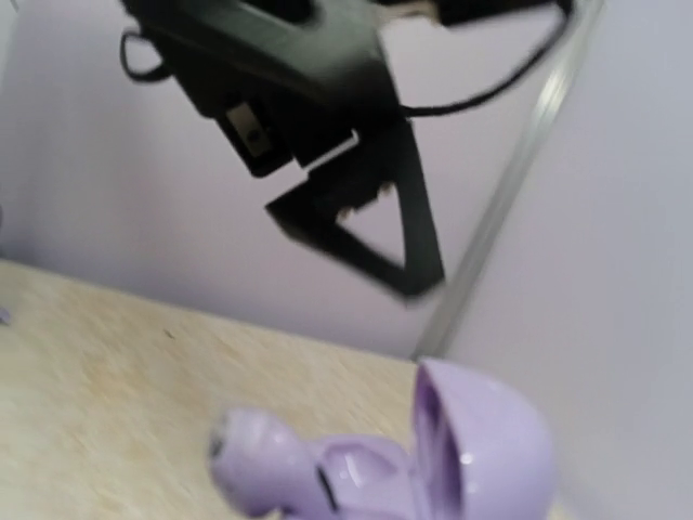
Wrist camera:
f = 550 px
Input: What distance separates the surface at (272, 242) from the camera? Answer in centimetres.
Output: 82.1
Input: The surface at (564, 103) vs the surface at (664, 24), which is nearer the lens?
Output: surface at (664, 24)
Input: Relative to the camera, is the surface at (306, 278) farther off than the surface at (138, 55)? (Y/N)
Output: Y
